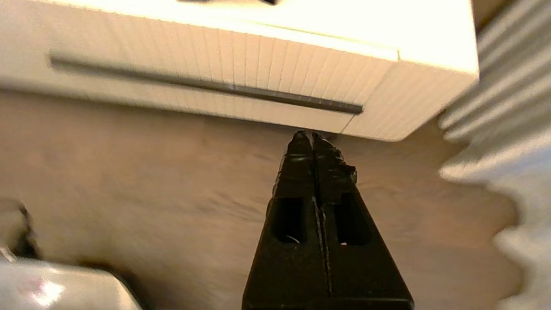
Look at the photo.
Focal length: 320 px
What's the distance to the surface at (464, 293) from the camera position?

roughly 31 in

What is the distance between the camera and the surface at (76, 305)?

roughly 21 in

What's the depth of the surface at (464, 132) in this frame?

roughly 35 in

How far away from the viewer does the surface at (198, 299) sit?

roughly 28 in

